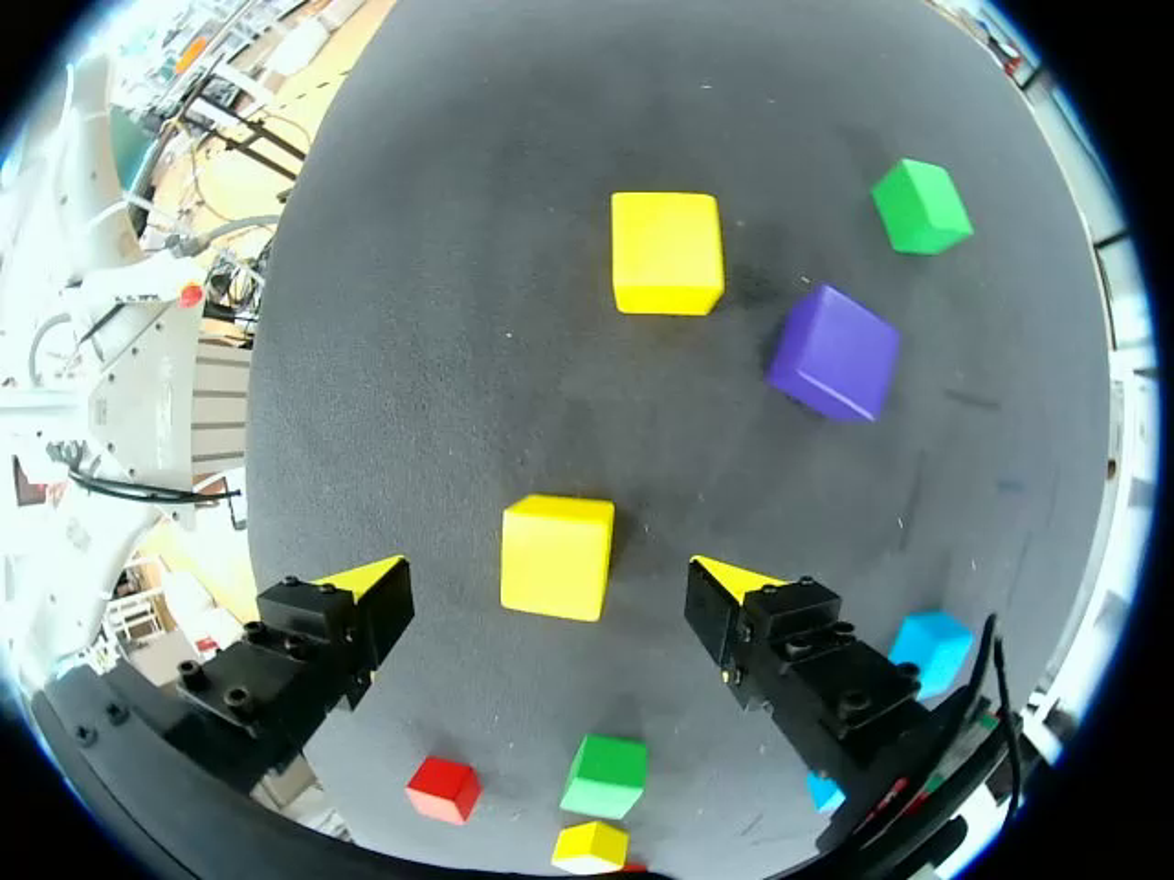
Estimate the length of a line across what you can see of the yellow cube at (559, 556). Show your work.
Physical span ≈ 3.0 cm
Edges: (501, 550), (610, 562)
Span in the image = √((610 - 501)² + (562 - 550)²) = 110 px
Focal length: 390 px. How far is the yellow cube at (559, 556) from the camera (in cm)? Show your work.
Depth = focal length · physical span / span in the image = 390 · 3.0 / 110 = 10.6 cm
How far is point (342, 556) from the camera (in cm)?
15.4
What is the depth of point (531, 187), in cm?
13.0
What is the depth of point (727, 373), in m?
0.119
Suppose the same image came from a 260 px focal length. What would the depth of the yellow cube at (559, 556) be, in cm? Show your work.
Depth = focal length · physical span / span in the image = 260 · 3.0 / 110 = 7.1 cm
